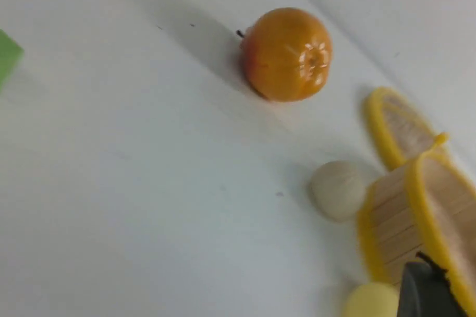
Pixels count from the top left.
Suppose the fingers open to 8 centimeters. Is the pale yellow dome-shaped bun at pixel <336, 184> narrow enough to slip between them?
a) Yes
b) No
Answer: a)
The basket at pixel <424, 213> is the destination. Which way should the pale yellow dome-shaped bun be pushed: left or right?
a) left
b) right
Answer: b)
